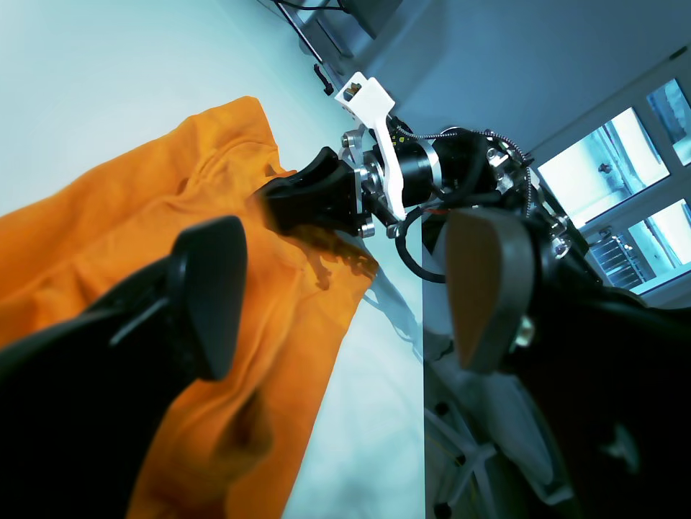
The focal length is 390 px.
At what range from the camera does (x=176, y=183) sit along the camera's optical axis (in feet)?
0.840

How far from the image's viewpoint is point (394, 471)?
0.855 feet

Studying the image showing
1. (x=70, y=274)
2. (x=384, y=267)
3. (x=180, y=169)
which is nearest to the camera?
(x=70, y=274)

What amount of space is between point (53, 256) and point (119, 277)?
0.026m

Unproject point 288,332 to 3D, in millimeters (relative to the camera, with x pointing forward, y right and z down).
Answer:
(257, -37, 48)

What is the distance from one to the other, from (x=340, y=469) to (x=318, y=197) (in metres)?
0.207

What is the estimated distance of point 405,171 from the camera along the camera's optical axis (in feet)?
1.091

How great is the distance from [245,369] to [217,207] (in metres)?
0.118

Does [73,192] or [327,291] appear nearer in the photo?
[73,192]

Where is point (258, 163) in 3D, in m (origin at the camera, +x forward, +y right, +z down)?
(0.378, -0.083, -0.091)

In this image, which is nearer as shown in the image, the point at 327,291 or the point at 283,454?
the point at 283,454

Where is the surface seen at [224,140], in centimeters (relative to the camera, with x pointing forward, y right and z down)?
(34.2, -10.5, -10.3)

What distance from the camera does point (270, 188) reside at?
1.102 ft

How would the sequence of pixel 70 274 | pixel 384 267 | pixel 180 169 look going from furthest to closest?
pixel 384 267 > pixel 180 169 > pixel 70 274

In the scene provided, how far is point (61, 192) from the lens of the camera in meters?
0.186

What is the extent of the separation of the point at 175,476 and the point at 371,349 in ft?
0.613

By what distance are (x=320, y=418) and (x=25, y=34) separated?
0.929ft

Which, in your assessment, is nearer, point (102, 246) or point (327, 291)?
point (102, 246)

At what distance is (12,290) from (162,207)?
92 millimetres

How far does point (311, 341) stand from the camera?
0.270m

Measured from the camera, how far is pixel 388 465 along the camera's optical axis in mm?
259

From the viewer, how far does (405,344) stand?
37.5 centimetres

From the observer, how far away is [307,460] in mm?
211
